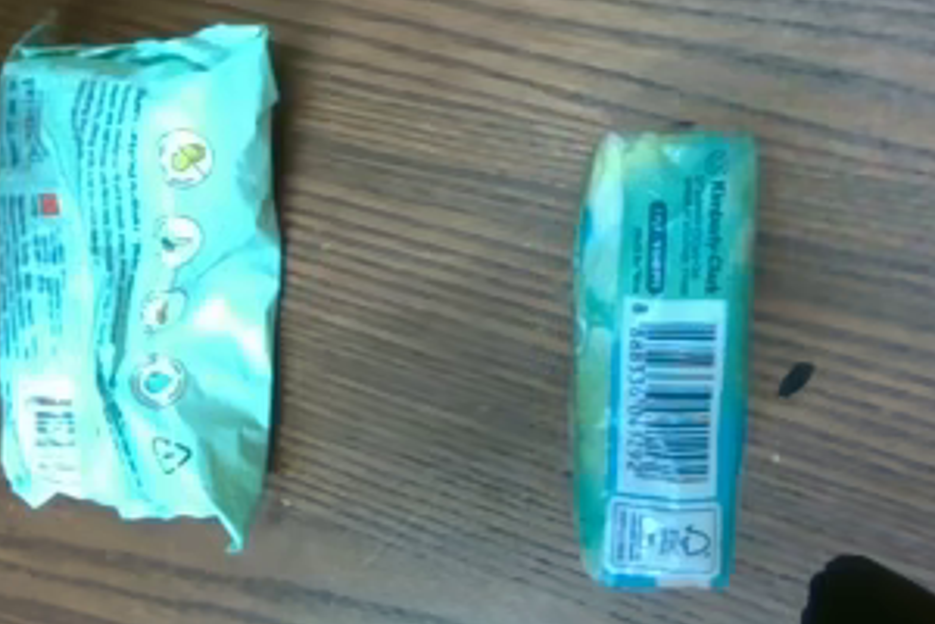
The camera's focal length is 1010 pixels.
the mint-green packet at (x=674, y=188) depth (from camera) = 0.159 meters.
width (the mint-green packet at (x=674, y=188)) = 0.027 meters.
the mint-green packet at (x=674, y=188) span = 0.074 meters.
